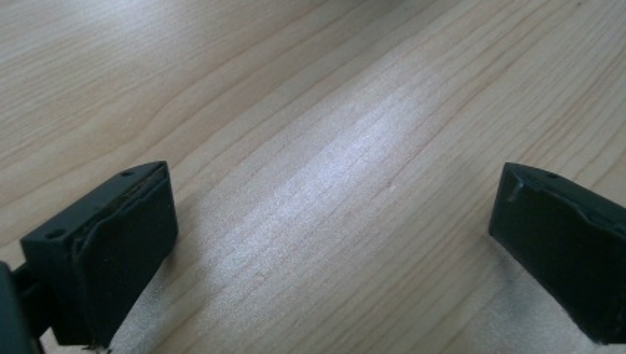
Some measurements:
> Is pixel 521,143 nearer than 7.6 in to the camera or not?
yep
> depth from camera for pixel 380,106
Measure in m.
Roughly 0.12 m from the viewpoint.
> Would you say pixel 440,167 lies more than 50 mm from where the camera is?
yep
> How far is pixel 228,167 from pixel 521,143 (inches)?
Looks like 4 in.
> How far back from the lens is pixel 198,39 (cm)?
Around 13 cm.
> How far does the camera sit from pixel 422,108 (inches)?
5 in from the camera.
